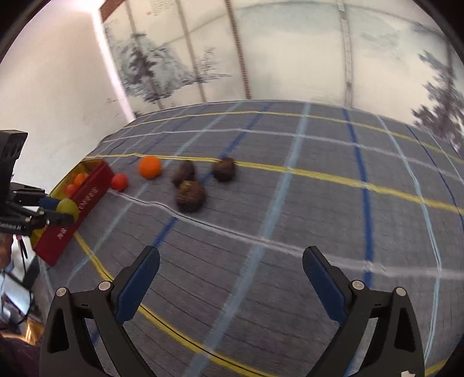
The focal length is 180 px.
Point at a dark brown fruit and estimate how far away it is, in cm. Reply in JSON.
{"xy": [190, 197], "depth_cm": 19.6}
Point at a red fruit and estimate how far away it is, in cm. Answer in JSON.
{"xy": [119, 181], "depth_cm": 26.1}
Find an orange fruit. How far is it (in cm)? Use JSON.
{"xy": [150, 166], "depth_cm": 26.0}
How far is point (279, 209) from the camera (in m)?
0.18
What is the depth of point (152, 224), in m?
0.20
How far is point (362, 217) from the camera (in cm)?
15.0
